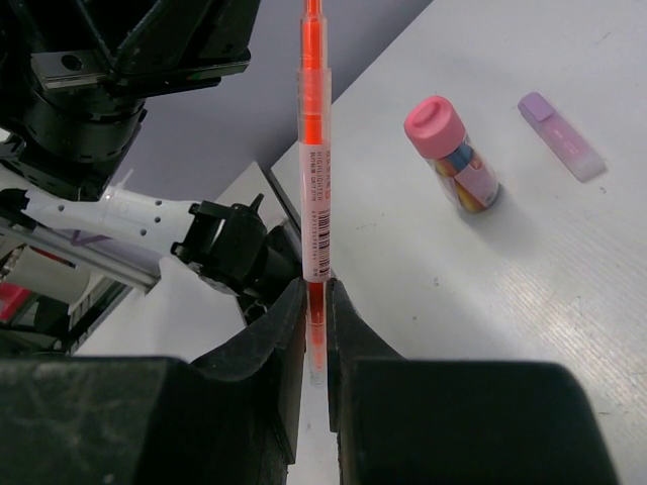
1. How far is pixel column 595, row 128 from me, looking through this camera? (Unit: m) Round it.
0.36 metres.
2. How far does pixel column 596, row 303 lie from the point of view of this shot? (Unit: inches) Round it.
12 inches.
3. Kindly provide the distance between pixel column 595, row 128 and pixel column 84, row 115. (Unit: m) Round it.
0.40 metres.
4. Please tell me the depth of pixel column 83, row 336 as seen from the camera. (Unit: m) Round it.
0.84 metres.
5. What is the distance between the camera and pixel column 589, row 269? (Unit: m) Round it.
0.31 metres.
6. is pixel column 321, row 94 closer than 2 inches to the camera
Nope.
